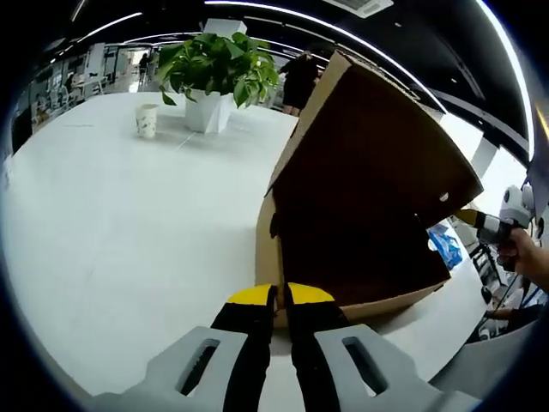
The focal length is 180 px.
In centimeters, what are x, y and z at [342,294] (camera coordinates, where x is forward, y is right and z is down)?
(20.0, 7.8, 11.4)

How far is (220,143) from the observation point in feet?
1.433

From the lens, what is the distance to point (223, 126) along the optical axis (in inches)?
19.95

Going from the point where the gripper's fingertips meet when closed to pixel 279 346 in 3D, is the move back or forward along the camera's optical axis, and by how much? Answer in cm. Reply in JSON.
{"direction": "forward", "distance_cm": 2.5}

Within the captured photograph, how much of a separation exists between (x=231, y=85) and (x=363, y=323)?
0.543m

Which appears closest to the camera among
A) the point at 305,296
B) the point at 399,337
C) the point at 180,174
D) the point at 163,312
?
the point at 305,296

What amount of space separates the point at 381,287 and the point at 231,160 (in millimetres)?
386

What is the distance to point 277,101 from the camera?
8.962 feet

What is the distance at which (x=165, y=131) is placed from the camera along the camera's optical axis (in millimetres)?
411

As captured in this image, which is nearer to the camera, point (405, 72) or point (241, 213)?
point (241, 213)

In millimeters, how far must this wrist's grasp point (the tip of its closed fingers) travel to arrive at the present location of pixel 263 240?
59

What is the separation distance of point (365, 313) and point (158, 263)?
24.1 centimetres

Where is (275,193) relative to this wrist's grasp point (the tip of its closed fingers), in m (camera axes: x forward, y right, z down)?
(0.050, -0.002, -0.061)

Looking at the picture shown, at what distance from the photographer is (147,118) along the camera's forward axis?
12.79 inches

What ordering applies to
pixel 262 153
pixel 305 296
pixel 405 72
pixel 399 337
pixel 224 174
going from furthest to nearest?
1. pixel 405 72
2. pixel 262 153
3. pixel 224 174
4. pixel 399 337
5. pixel 305 296

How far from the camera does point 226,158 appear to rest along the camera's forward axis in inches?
15.44

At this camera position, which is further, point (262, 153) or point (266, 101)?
point (266, 101)

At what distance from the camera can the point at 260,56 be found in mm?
380

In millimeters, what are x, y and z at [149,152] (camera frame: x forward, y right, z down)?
(320, -298, -119)

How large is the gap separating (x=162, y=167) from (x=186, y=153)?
0.253ft

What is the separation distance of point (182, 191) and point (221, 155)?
155 millimetres

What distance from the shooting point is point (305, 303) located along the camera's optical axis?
0.084 meters

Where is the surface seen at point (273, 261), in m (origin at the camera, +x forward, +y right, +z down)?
(0.136, -0.006, 0.044)

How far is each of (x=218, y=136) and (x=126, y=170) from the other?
0.275 meters

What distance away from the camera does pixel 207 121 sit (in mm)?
434

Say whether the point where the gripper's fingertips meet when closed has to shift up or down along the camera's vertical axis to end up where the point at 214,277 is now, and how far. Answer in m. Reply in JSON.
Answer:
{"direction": "down", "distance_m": 0.035}

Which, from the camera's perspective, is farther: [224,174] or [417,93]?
[417,93]
